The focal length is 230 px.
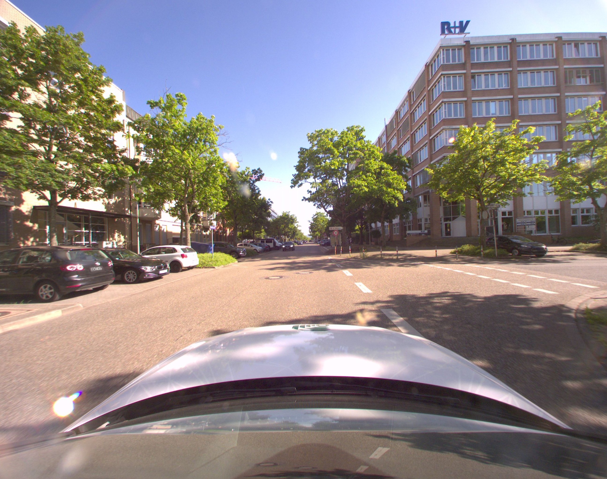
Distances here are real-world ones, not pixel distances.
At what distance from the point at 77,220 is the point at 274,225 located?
4580 cm

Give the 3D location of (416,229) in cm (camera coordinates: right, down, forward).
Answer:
(1708, -131, 3587)

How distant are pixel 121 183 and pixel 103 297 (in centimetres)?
840

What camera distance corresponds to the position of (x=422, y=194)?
34.3 metres

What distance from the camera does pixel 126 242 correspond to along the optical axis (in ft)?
74.2

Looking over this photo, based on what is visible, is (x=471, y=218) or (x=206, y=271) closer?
(x=206, y=271)

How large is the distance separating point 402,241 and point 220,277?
3247 cm

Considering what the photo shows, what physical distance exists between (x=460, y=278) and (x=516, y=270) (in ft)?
10.8

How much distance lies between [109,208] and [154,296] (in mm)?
19870

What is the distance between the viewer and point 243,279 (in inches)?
362

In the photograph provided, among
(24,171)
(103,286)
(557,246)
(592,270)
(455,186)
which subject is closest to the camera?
(103,286)

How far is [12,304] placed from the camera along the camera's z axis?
5.78 metres

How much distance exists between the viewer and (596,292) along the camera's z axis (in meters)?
5.66

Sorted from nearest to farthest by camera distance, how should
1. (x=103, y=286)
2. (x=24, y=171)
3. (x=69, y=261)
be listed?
(x=69, y=261), (x=103, y=286), (x=24, y=171)

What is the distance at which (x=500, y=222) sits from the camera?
2785 centimetres

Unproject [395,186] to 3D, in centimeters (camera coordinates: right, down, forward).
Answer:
(803, -466, 2082)

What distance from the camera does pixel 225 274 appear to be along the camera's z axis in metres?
11.2

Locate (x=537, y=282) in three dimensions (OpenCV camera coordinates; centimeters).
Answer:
(689, 132, 680)

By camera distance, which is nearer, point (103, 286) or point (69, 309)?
point (69, 309)

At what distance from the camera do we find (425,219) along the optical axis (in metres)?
37.3

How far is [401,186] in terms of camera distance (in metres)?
21.0

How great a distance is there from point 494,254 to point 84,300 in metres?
20.2

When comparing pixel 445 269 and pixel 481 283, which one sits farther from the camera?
pixel 445 269
